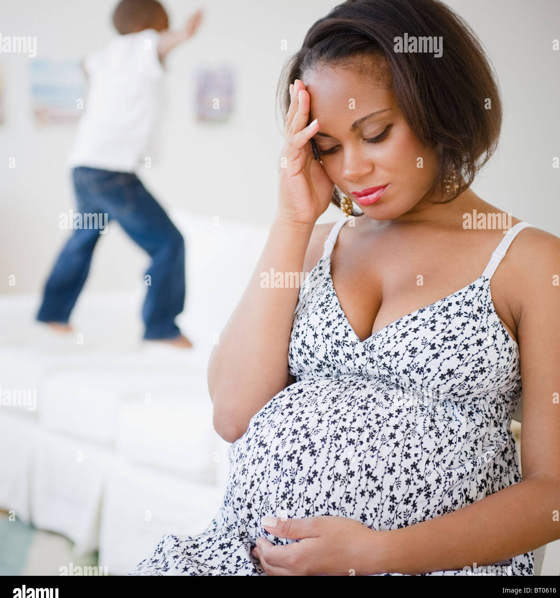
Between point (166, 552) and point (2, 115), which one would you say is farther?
point (2, 115)

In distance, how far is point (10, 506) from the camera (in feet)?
7.51

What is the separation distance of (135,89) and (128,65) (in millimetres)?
122

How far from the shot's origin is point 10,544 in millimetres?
2102

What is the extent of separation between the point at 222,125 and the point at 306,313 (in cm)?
260

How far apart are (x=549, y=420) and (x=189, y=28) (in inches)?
120

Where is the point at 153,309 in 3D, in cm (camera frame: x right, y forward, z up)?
(-56, 284, -5)

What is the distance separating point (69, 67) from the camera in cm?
359

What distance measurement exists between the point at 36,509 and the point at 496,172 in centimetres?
210

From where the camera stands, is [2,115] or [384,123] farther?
[2,115]

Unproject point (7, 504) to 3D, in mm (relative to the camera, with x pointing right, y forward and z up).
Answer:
(-978, 2295, -737)

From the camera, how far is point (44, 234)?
3.78m

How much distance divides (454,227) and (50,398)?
1675mm

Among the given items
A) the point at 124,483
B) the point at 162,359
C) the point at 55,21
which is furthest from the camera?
the point at 55,21

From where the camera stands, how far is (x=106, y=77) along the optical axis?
3.12 meters

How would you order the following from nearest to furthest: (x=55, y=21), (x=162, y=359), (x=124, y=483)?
(x=124, y=483)
(x=162, y=359)
(x=55, y=21)

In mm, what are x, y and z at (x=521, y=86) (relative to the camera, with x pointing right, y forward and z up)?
(912, 2409, 801)

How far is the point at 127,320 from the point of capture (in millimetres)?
3009

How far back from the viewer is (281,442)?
0.90 m

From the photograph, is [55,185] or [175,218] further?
[55,185]

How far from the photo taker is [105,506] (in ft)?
6.39

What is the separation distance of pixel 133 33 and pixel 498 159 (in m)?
1.91

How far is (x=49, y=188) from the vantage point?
3.72 m
